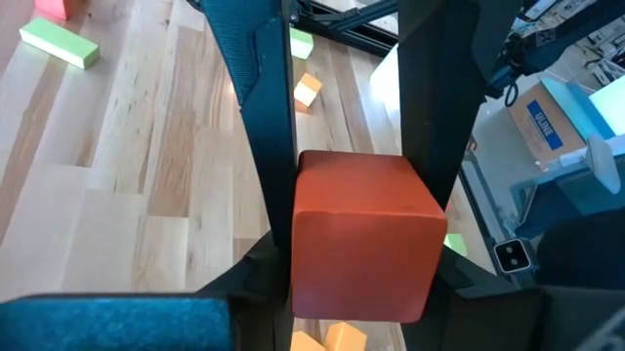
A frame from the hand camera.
Question: Relative to the orange block located at (369, 222), does the cube located at (309, 86) belong to the foreground or the background of the shot?
A) the foreground
B) the background
Answer: B

Question: Suppose a depth sensor's output is colored so far things are bright and near things are dark. Which of the cube located at (309, 86) or the orange block located at (369, 222) shows up brighter?
A) the cube
B) the orange block
Answer: A

